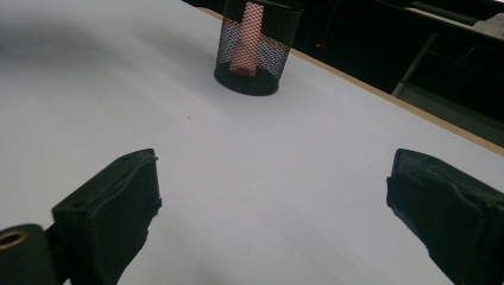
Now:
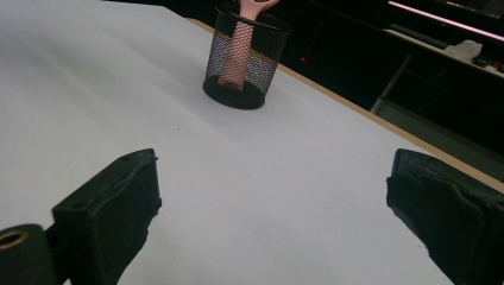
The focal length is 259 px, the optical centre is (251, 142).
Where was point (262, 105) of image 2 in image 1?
[275, 90]
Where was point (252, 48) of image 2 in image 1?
[263, 33]
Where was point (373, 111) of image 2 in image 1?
[395, 94]
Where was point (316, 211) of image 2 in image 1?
[336, 203]
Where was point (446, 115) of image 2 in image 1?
[474, 97]
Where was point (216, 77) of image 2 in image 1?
[228, 64]
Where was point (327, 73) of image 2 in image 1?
[344, 58]
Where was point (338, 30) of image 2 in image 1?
[354, 12]
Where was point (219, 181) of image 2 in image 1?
[230, 172]
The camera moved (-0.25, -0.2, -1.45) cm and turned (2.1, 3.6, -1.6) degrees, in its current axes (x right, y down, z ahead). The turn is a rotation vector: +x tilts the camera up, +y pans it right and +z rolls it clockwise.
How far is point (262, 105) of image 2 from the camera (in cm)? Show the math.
Match in image 1: (275, 90)
Lens distortion: small
With the camera's turn undone = (275, 90) rotated by (-2.1, -3.6, 1.6) degrees = (260, 100)
Disparity in y = 100 - 105 = -5 px, too small to triangulate
Depth by eye ≈ 32.8 cm
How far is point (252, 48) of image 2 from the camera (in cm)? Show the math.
Match in image 1: (263, 33)
Lens distortion: small
With the camera's turn undone = (263, 33) rotated by (-2.1, -3.6, 1.6) degrees = (250, 44)
Disparity in y = 44 - 48 = -4 px, too small to triangulate
Depth by eye ≈ 27.0 cm
